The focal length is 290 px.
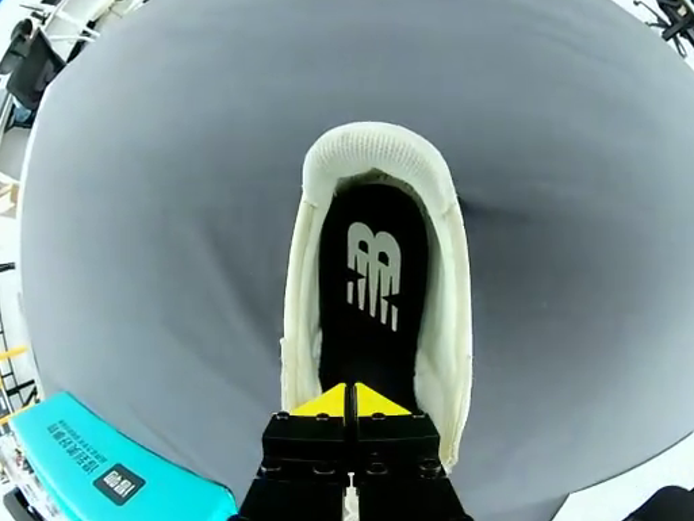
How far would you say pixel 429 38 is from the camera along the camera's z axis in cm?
17.6

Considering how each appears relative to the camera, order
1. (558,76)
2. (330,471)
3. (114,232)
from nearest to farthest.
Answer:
(330,471) → (558,76) → (114,232)

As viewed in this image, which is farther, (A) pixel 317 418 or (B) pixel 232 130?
(B) pixel 232 130

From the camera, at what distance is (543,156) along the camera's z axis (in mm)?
169

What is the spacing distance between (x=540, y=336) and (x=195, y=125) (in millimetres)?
336

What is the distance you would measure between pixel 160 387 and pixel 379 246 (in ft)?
0.867

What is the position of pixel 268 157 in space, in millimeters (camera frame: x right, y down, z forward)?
(-59, -78, 200)

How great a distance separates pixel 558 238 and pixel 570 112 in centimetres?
11.4

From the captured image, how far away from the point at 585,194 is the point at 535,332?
0.119 metres

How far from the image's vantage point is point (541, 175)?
0.170 meters

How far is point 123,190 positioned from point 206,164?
0.119 m

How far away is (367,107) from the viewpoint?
0.615 feet

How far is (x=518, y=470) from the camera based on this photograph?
0.179 meters

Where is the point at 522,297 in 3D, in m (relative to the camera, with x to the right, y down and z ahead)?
(0.127, 0.025, 0.177)

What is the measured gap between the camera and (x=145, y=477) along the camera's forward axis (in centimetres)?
19.7

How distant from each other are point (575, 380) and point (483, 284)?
13.2 centimetres

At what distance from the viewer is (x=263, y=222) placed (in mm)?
203

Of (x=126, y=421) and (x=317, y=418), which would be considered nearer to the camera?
(x=317, y=418)

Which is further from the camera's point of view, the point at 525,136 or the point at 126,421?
the point at 126,421

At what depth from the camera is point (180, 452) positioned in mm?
233

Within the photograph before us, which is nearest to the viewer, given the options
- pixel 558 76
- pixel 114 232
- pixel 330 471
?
pixel 330 471

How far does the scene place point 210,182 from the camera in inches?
8.22

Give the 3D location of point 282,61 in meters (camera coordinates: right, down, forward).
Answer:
(-0.055, -0.169, 0.195)
